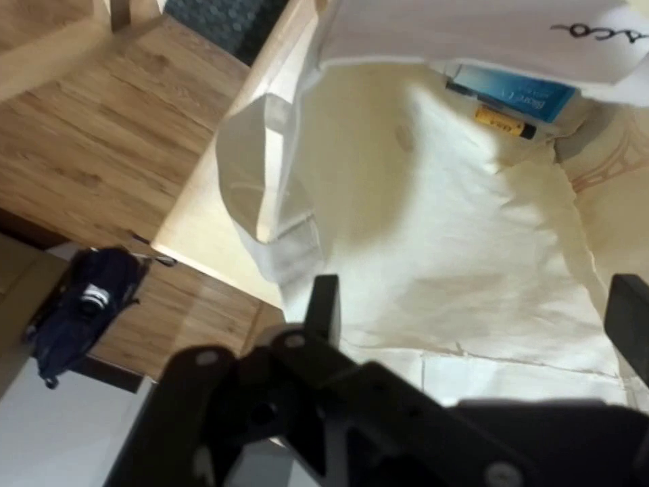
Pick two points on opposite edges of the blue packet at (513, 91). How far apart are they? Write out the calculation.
Actual span ≈ 12.6 cm
Edge pixels: (449, 73), (564, 106)
Span in the image = sqrt((564 - 449)^2 + (106 - 73)^2) = 120 px
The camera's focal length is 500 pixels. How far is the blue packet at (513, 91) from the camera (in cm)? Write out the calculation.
Distance = focal length * actual span / span in the image = 500 * 12.6 / 120 = 52.5 cm
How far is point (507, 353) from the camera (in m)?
0.325
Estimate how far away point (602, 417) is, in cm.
9.3
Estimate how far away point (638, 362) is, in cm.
14.3
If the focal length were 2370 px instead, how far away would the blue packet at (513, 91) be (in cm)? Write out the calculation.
Distance = focal length * actual span / span in the image = 2370 * 12.6 / 120 = 248.8 cm
